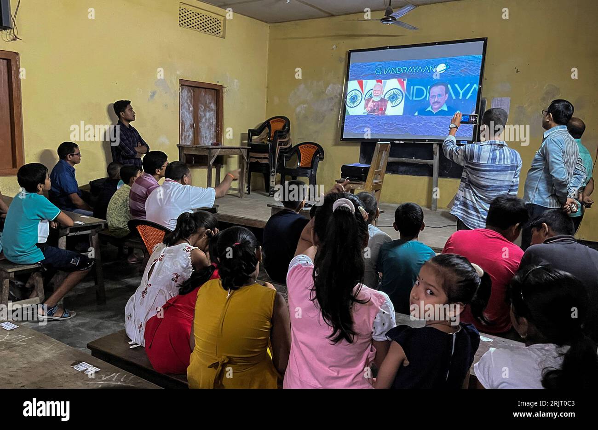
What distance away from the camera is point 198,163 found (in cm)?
677

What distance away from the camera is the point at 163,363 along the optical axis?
1.79 m

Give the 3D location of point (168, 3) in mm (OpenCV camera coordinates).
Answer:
(-1723, -2777, 5996)

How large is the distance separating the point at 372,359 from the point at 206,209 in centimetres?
311

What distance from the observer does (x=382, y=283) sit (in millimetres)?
2248

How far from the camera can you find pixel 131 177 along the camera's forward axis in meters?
4.25

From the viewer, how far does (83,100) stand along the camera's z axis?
536 cm

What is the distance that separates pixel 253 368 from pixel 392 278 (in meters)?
0.89

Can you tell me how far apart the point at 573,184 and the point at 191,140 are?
499 cm

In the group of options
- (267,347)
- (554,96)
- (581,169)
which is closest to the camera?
(267,347)

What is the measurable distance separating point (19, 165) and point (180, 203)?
2617 mm

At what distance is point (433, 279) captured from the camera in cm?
137

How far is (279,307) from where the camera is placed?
61.9 inches

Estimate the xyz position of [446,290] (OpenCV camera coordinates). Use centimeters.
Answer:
(43, 22, 134)

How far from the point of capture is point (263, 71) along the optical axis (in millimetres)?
7523

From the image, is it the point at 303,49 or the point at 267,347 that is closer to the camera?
the point at 267,347

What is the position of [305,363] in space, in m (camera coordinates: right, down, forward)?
(0.02, 0.47, 1.44)

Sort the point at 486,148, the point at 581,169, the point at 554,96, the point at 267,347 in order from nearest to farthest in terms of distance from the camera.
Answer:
the point at 267,347 → the point at 486,148 → the point at 581,169 → the point at 554,96

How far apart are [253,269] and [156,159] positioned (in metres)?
2.55

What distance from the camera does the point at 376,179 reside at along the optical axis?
512cm

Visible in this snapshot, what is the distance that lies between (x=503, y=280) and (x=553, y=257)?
0.80 ft

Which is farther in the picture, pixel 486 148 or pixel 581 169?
pixel 581 169

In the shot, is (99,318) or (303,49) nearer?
(99,318)
